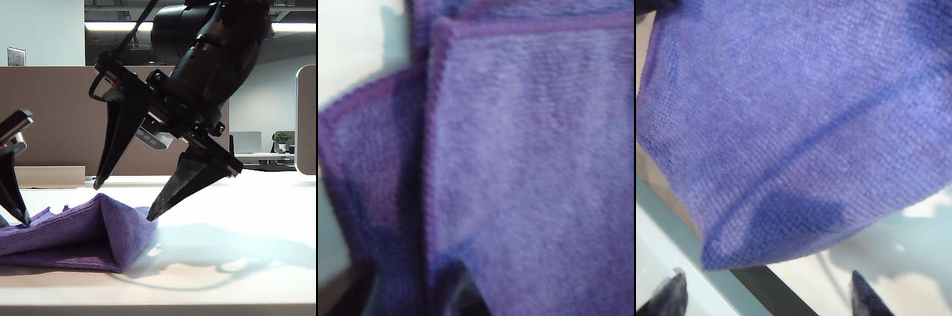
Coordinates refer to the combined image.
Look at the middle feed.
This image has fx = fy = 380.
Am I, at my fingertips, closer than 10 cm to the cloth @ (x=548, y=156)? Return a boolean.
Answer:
true
